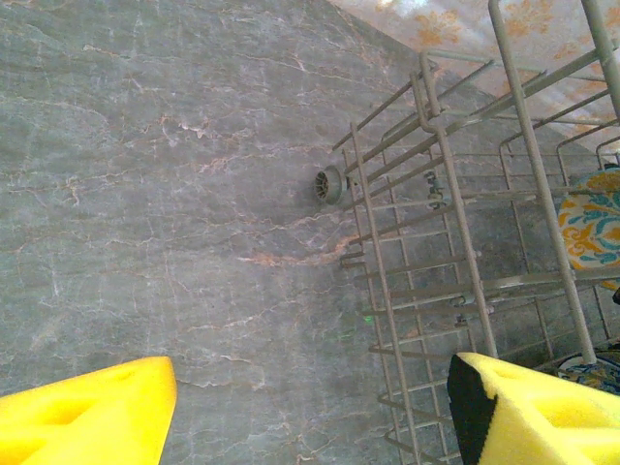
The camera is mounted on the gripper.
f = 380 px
Compute the depth of the small wheel at column 329, row 184 in camera coordinates. [meters] Reply in plain English.
Answer:
0.331 m, roughly.
how far away is point column 313, row 208 from the camera in this shot
[meters] Reply in plain English.
Answer:
I'd say 0.360 m.
Point column 570, row 406 closer than point column 28, row 244? Reply YES or NO.
Answer:
YES.
Compute the depth of point column 165, row 94 in camera coordinates. [meters] Reply in plain English.
Answer:
That's 0.325 m.
